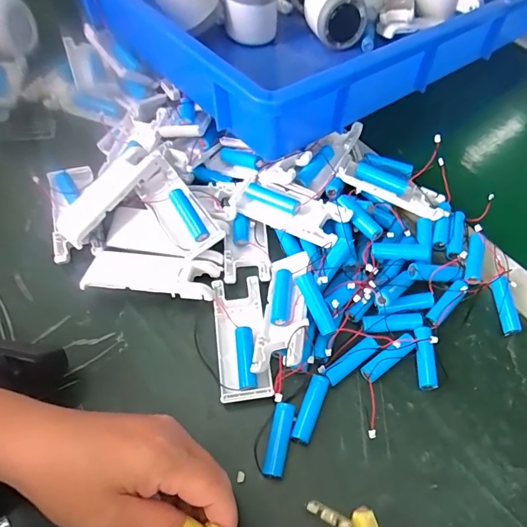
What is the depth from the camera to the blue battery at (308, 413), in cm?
32.6
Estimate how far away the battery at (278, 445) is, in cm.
30.9
